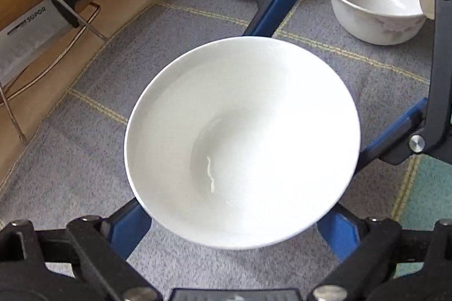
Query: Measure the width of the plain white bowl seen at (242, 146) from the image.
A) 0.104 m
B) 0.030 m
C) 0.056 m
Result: A
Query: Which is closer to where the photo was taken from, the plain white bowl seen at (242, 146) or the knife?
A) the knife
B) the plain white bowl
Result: B
